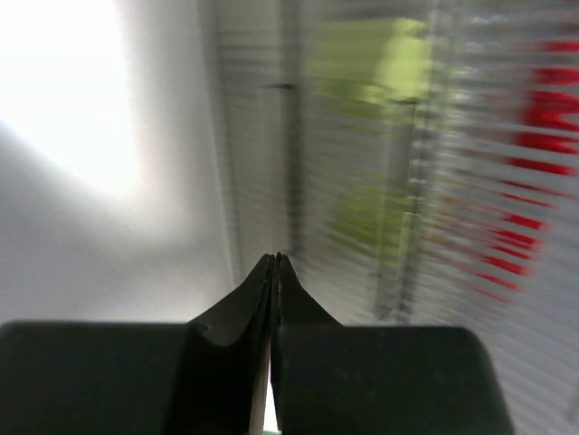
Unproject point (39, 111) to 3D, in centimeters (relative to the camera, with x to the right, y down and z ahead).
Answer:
(-8.7, -3.9, 12.2)

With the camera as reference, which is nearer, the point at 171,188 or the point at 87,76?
the point at 87,76

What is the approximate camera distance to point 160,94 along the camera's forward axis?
147mm

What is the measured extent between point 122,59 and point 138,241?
0.076 meters

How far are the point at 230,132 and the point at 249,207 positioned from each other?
0.039 meters

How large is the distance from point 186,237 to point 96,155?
0.190 ft

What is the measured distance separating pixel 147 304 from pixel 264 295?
0.337 feet

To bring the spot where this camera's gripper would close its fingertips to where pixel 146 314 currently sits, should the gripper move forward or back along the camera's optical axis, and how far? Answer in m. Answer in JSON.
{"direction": "forward", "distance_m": 0.028}

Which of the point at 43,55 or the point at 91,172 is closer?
the point at 43,55

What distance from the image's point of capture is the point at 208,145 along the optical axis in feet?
0.555

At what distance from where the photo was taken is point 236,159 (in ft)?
0.585

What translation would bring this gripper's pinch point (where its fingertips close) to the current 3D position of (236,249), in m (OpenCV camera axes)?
(-0.024, -0.002, 0.051)

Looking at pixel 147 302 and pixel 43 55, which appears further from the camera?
pixel 147 302

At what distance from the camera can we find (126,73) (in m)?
0.136

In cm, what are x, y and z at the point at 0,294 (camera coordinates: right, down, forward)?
(-11.0, 2.7, 13.3)

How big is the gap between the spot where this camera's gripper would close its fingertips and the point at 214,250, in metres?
0.055

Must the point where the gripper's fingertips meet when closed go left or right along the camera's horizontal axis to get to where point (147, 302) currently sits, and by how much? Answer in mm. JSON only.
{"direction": "left", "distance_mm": 65}

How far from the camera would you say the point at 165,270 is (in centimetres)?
17.6

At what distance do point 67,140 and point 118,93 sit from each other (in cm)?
2.6

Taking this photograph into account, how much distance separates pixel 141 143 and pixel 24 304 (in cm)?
7.9

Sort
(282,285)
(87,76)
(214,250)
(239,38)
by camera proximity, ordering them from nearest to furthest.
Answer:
(282,285)
(87,76)
(239,38)
(214,250)

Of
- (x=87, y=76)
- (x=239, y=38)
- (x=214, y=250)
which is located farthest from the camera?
(x=214, y=250)

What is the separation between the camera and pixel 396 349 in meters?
0.033

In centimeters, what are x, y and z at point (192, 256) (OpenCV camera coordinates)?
(-5.1, 1.7, 18.4)

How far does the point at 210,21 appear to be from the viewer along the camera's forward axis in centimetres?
15.0

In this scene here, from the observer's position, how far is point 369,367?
32mm

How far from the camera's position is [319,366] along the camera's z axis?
0.104ft
